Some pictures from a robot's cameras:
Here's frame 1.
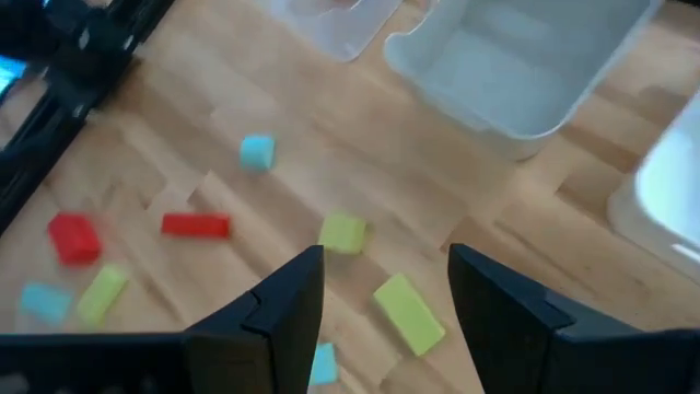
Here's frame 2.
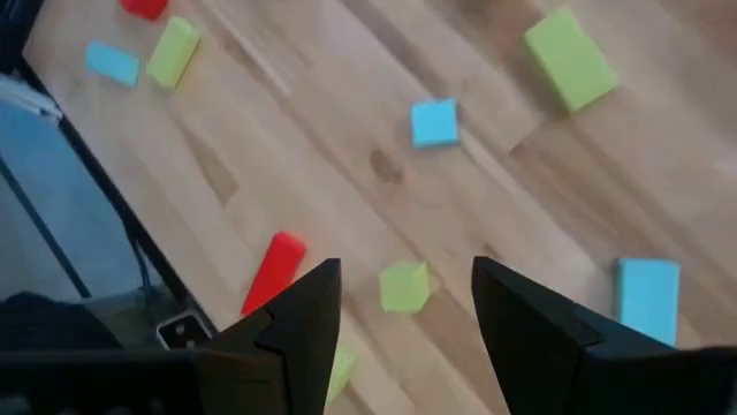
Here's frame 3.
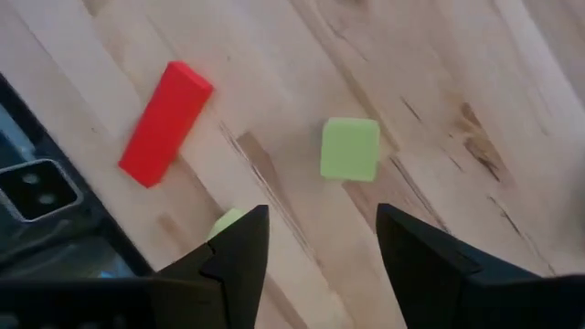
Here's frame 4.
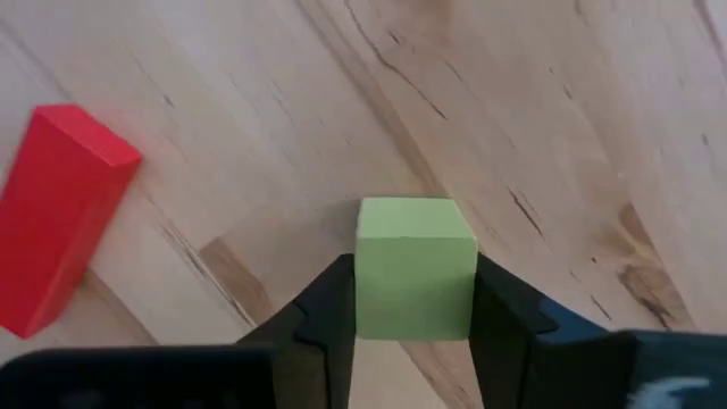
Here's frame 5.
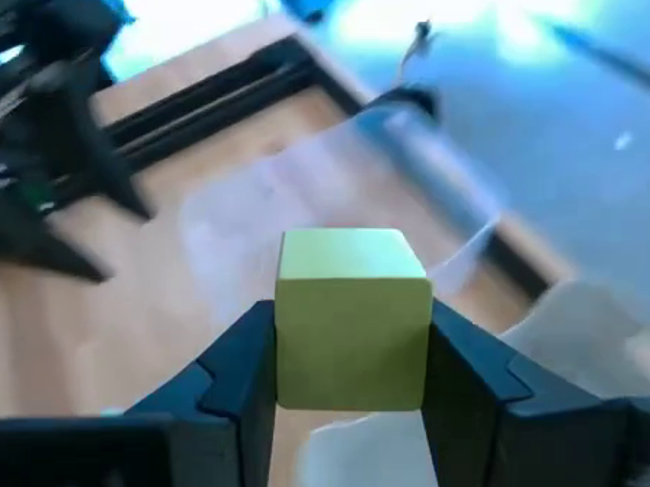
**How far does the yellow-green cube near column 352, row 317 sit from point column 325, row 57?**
50.5 cm

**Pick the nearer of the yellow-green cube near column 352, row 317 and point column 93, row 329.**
the yellow-green cube near column 352, row 317

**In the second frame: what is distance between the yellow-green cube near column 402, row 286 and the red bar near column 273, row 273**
12.6 cm

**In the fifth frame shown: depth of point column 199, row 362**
7.4 cm

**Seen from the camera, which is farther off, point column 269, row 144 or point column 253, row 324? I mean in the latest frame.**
point column 269, row 144

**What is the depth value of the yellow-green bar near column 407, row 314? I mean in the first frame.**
28.7 cm

